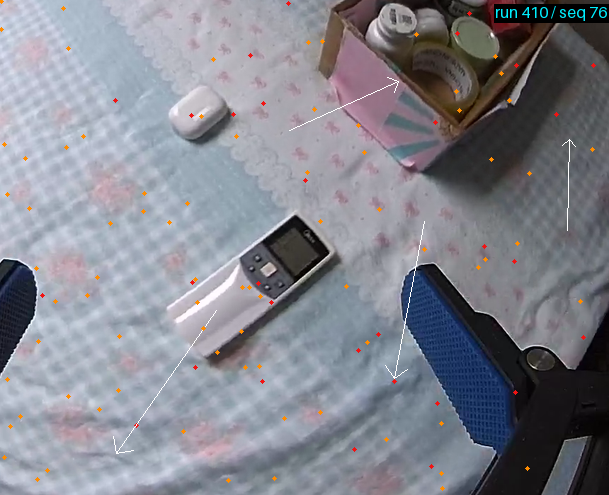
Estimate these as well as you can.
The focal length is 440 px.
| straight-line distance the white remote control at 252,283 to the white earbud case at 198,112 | 18.3 cm |
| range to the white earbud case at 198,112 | 42.0 cm |
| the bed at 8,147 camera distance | 38.3 cm |
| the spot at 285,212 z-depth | 42.8 cm |
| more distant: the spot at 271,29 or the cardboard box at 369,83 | the spot at 271,29 |
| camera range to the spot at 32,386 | 33.7 cm |
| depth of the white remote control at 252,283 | 38.8 cm |
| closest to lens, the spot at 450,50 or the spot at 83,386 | the spot at 83,386 |
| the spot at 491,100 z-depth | 39.0 cm |
